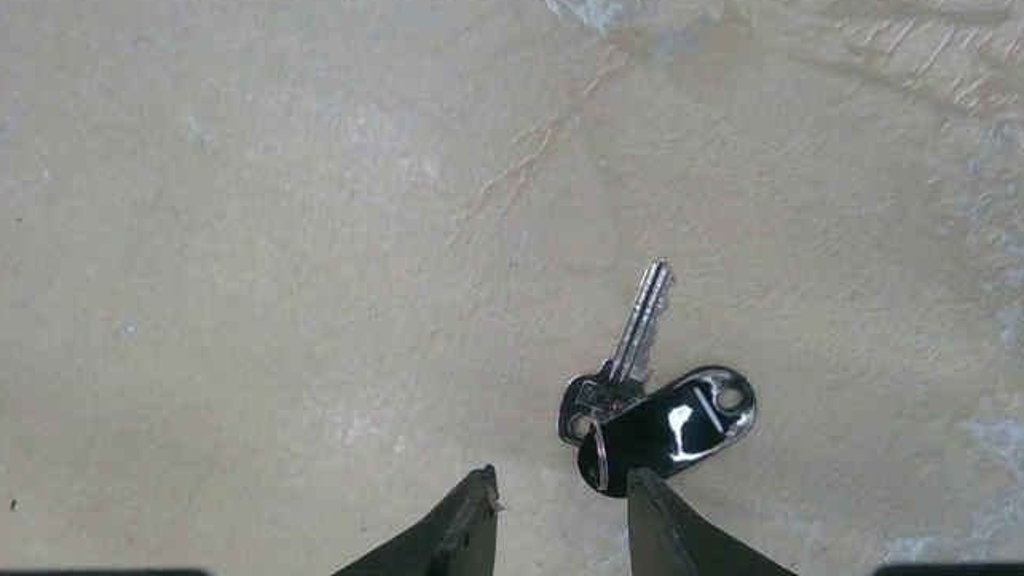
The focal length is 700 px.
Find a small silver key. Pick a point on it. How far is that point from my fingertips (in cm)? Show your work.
Where the fingertips would meet: at (562, 465), depth ≈ 14.8 cm
Small silver key: at (602, 393), depth ≈ 17.9 cm
Ahead = object depth - fingertip depth = 17.9 - 14.8 = 3.1 cm
Right of the fingertips ≈ 1.0 cm
Down from the fingertips ≈ -1.3 cm
Distance = √(ahead² + right² + down²) = √(3.1² + 1.0² + (-1.3)²) = 3.5 cm
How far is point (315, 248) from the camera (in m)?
0.181
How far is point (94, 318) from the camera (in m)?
0.191
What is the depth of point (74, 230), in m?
0.187
